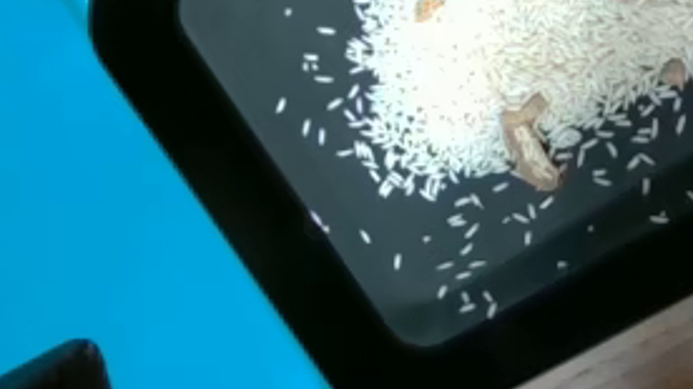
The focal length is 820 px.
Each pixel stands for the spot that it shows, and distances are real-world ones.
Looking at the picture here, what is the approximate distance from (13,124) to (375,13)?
0.149 m

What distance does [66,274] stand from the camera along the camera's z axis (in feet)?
1.162

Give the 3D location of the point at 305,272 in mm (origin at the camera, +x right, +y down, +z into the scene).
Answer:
(-14, 28, 314)

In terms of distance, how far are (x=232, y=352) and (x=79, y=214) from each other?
81 millimetres

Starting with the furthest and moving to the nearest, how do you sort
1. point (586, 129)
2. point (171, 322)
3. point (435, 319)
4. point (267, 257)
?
1. point (171, 322)
2. point (435, 319)
3. point (267, 257)
4. point (586, 129)

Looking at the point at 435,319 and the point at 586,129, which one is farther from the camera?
the point at 435,319

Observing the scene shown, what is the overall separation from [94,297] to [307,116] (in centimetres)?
11.8

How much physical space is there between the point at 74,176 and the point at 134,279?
0.153 feet

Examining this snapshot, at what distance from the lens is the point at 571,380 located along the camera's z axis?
0.320 metres

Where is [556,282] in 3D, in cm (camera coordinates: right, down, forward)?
(7.9, 3.3, 30.5)

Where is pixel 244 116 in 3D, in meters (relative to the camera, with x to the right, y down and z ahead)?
(-0.036, -0.030, 0.315)

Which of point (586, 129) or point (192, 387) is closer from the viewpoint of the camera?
point (586, 129)

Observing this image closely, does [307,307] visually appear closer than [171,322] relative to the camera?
Yes

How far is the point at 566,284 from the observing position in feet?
0.992

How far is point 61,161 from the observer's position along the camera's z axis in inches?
13.33

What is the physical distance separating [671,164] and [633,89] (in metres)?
0.031

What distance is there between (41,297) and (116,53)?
0.125 meters

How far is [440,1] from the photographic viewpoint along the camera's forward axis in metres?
0.280

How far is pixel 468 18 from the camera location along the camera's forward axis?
0.280 m

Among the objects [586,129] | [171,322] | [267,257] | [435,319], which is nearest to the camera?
[586,129]

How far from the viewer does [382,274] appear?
32.2cm

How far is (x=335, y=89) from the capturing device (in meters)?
0.302

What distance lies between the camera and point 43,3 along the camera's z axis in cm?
31.9
